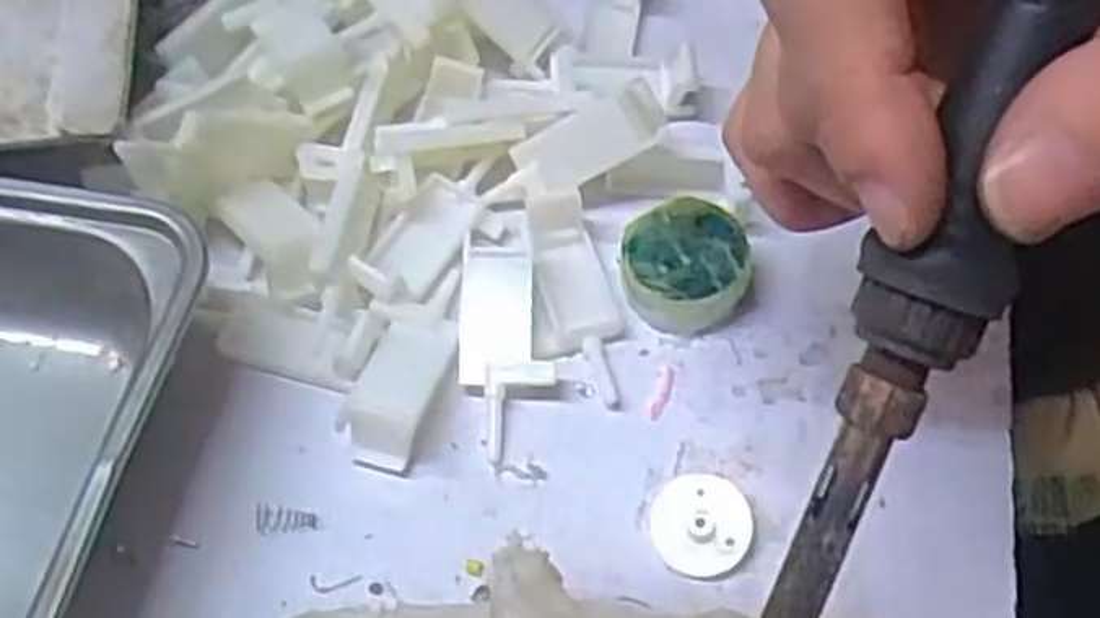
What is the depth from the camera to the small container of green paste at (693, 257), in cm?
29.5
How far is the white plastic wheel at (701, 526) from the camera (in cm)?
26.3
